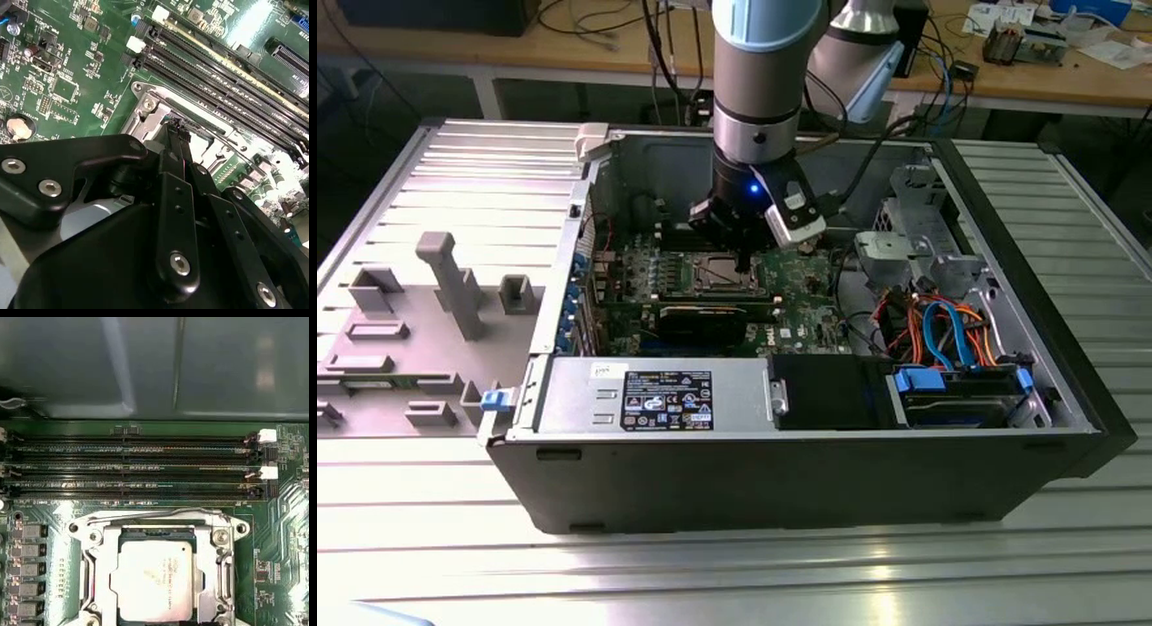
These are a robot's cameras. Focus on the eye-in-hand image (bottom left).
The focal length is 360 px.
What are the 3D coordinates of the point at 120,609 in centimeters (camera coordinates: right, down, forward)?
(-1.8, 7.3, 18.8)

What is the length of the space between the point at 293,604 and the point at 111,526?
11.0 centimetres

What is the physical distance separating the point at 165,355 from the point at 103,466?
3.35 inches

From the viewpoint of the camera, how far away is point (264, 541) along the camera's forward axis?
19.9 centimetres

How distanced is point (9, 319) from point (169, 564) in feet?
0.437

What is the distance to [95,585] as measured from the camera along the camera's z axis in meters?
0.192

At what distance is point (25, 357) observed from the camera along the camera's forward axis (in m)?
0.155

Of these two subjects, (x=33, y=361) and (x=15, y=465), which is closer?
(x=33, y=361)

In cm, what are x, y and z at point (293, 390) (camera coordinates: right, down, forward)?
(6.8, -3.9, 17.2)

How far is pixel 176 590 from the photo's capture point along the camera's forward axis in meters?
0.188

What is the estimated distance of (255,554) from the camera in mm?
198

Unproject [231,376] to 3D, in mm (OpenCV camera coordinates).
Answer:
(34, -42, 159)

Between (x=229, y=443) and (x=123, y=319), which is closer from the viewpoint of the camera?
(x=123, y=319)

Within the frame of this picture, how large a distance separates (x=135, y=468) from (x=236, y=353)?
0.091 metres

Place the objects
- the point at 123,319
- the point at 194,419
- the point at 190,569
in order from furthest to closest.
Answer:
1. the point at 194,419
2. the point at 190,569
3. the point at 123,319

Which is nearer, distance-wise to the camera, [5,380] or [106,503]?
[5,380]

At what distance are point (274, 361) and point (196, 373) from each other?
0.108 ft

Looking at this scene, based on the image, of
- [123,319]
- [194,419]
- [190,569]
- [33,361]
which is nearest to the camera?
[123,319]

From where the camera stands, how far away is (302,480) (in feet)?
0.672

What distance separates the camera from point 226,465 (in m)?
0.206

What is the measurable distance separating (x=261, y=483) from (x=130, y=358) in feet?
0.318

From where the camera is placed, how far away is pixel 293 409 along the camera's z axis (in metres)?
0.198

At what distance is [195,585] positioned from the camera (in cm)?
18.9
